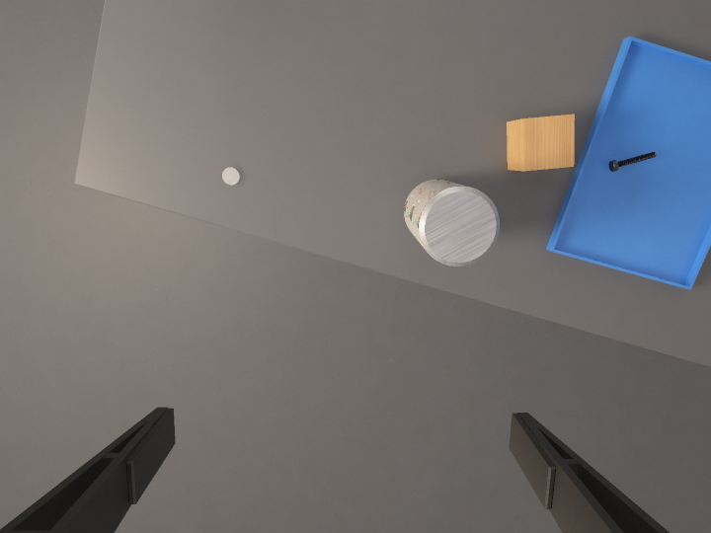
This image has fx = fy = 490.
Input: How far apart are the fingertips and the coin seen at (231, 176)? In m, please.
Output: 0.400m
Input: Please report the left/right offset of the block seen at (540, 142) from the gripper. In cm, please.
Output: right by 18.0cm
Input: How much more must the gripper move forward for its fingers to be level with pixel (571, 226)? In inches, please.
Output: 14.7in
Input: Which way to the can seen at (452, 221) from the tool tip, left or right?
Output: right
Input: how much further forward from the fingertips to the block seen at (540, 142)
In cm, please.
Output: 32.7cm
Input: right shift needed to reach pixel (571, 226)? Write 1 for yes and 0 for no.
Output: 1
